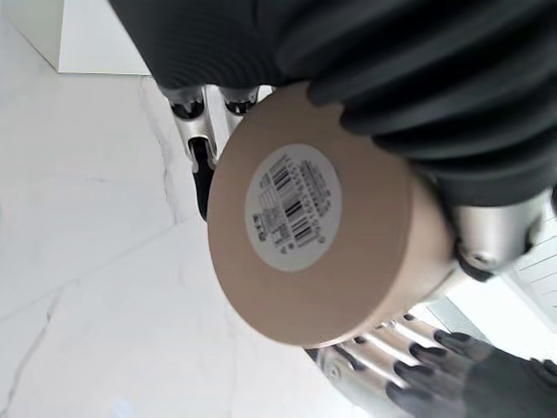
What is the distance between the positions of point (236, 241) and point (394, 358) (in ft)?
0.28

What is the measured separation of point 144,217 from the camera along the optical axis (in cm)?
54.3

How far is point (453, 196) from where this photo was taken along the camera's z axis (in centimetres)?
6.3

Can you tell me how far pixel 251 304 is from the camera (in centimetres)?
9.4

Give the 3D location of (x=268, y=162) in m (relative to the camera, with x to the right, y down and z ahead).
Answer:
(-0.005, -0.020, 0.086)

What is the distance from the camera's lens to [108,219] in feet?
1.71

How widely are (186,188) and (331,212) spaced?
1.823 feet

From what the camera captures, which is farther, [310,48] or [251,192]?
[251,192]

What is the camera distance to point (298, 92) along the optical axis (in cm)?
7.9

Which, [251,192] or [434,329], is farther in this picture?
[434,329]

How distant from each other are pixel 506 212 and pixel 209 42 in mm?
77

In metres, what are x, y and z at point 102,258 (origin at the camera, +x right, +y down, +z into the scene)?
(-0.331, 0.061, 0.499)

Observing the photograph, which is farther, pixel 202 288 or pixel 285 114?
pixel 202 288

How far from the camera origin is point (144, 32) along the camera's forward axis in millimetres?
60

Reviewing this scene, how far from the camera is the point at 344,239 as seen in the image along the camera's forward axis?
71mm

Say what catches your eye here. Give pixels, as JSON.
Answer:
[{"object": "barcode sticker", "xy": [293, 206]}]

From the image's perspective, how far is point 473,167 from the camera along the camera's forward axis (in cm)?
5.5

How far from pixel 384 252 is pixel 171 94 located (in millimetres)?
83
